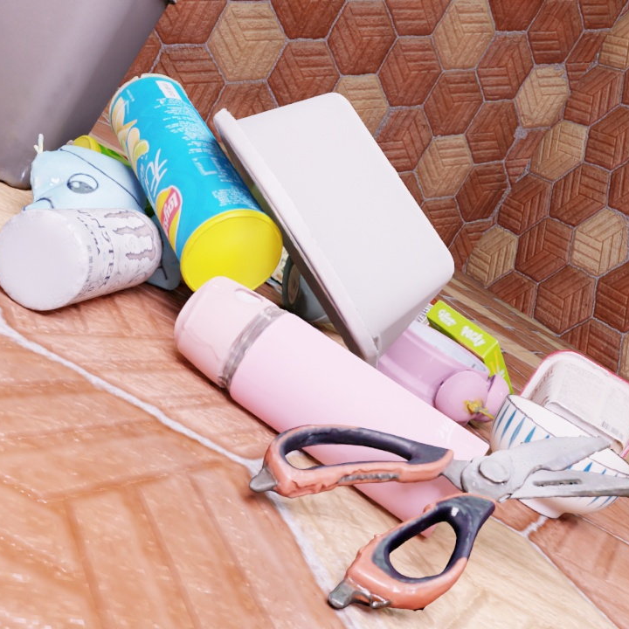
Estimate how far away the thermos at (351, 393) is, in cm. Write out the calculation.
Opposite edges: (186, 301), (456, 490)
Real size across the view ~ 20.5 cm
Size in the image = sqrt((456 - 186)**2 + (490 - 301)**2) = 330 px
Focal length ~ 800 px
Distance from the camera = focal length * real size / size in the image = 800 * 20.5 / 330 = 49.7 cm
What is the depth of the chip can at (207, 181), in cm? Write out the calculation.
Opposite edges: (150, 73), (252, 290)
Real size across the view ~ 17.9 cm
Size in the image = sqrt((252 - 150)**2 + (290 - 73)**2) = 240 px
Distance from the camera = focal length * real size / size in the image = 800 * 17.9 / 240 = 59.7 cm
